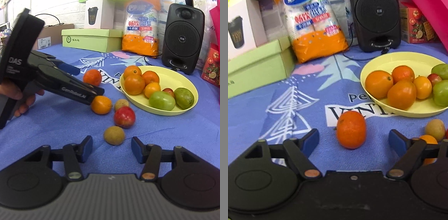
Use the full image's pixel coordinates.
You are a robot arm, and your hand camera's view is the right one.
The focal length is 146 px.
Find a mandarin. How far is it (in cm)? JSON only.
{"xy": [350, 130], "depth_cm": 14.3}
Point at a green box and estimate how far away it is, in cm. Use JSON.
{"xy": [247, 73], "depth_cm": 27.9}
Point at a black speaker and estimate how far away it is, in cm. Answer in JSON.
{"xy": [376, 10], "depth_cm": 31.2}
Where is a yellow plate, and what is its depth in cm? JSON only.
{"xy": [387, 62], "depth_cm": 30.7}
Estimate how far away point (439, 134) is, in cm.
13.8
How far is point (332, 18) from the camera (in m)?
0.350
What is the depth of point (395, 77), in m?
0.218
